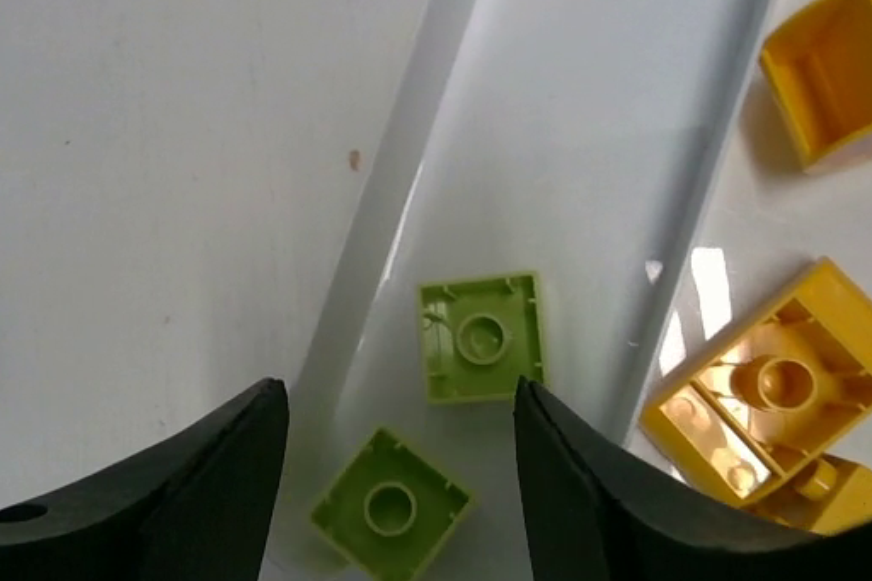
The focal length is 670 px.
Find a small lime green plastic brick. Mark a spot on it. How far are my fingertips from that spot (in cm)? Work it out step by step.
Where the fingertips would meet: at (399, 396), depth ≈ 14.9 cm
Small lime green plastic brick: at (390, 511), depth ≈ 17.7 cm
Forward = object depth - fingertip depth = 17.7 - 14.9 = 2.8 cm
Right of the fingertips ≈ -0.4 cm
Down from the fingertips ≈ 3.4 cm
Distance = √(forward² + right² + down²) = √(2.8² + (-0.4)² + 3.4²) = 4.4 cm
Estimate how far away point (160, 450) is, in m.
0.102
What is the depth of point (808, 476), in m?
0.148
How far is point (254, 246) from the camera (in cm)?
21.1
